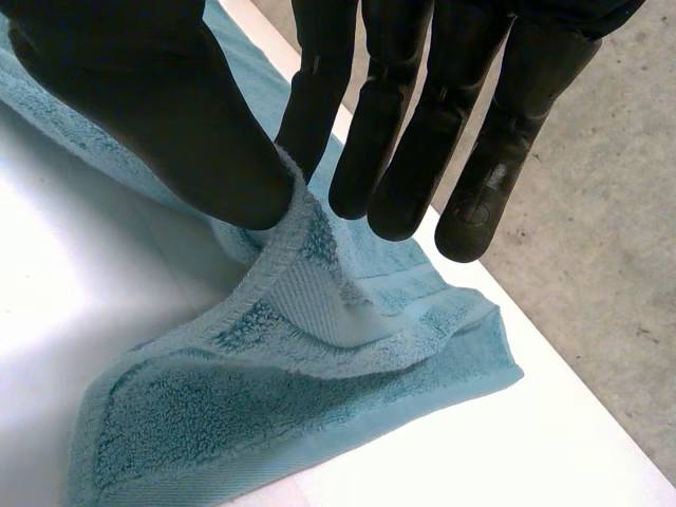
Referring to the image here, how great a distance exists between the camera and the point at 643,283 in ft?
1.817

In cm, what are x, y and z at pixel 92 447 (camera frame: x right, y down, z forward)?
(-8.7, 7.1, 14.8)

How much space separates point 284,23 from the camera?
2.755 ft

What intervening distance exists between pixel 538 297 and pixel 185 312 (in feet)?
1.860

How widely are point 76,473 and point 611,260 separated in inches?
25.27

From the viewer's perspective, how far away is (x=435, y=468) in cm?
25.8

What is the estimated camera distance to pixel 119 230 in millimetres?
214

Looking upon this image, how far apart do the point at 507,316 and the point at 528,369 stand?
3.48 inches

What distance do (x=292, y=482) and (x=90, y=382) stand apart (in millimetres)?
97

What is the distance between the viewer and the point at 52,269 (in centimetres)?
17.9

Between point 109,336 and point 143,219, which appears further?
point 143,219

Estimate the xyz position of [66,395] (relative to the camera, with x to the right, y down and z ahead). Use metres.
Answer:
(-0.100, 0.054, 0.153)

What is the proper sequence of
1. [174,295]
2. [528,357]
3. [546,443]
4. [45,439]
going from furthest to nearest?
[528,357] → [546,443] → [174,295] → [45,439]

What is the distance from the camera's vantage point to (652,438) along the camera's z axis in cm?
56.1

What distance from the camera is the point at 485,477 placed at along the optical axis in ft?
0.938

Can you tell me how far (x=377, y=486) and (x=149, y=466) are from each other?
0.120 m

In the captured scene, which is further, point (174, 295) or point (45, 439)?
point (174, 295)

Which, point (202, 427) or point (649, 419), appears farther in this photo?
point (649, 419)

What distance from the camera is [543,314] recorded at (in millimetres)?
623

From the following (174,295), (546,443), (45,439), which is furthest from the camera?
(546,443)

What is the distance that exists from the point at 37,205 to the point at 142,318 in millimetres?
74

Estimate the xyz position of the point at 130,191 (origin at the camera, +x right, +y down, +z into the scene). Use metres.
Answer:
(-0.116, -0.033, 0.235)

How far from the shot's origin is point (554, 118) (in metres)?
0.596
